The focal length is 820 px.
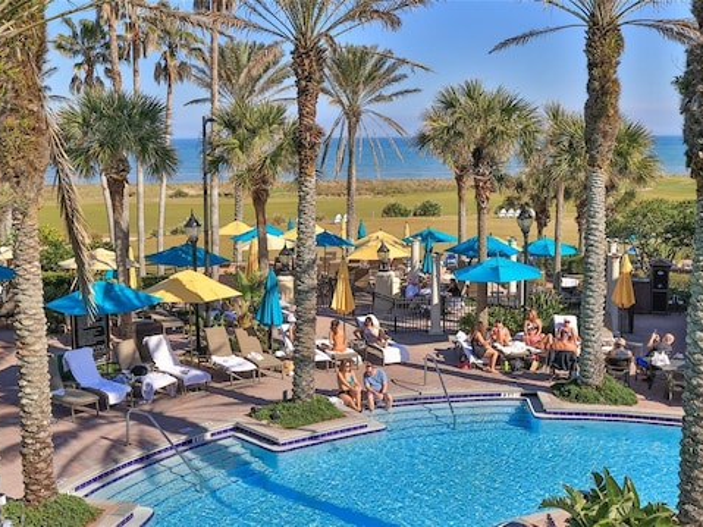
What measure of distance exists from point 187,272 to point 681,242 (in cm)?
2027

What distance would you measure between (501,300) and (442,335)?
416cm

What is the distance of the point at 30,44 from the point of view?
9.09 metres

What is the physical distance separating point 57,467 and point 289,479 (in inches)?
132

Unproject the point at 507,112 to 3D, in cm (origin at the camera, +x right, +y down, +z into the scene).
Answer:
(384, -373, 2016)

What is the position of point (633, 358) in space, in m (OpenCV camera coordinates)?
(6.22, 2.11, 18.03)

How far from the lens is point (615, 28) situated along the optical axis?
14066 millimetres

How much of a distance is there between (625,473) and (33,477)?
8.53 metres

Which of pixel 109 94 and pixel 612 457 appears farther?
pixel 109 94

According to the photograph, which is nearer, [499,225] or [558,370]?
[558,370]

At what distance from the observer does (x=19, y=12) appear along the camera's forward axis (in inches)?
266

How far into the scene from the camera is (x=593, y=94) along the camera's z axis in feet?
46.8

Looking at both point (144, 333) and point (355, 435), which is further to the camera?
point (144, 333)

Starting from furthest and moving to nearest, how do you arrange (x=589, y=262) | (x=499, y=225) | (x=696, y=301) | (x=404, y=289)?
(x=499, y=225) > (x=404, y=289) > (x=589, y=262) > (x=696, y=301)

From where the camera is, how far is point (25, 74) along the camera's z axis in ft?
29.7

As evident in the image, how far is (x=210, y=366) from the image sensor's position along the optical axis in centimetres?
1729

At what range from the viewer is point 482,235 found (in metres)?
21.0

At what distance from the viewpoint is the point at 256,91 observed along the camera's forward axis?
33.7 meters

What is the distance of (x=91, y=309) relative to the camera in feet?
30.8

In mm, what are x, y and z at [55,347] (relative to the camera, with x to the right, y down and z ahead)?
(-7097, 2003, 19582)

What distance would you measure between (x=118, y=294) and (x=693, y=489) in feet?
36.3

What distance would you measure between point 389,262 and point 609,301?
11.2 m

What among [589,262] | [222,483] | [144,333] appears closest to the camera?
[222,483]
